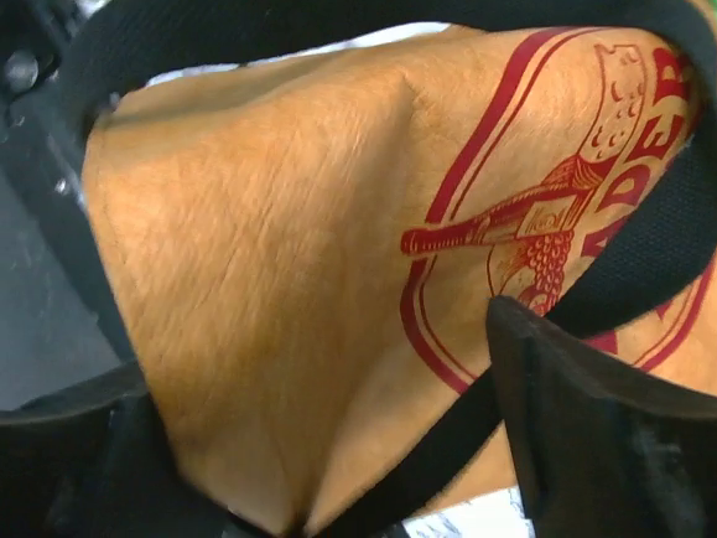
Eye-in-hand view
Q: How far forward is the black strap at (x=644, y=253), measured from the fingertips along where the gripper points, in centimeters? Tell me briefly.
A: 1.3 cm more.
Q: Say whether the black strap at (x=644, y=253) is left of the gripper.
A: No
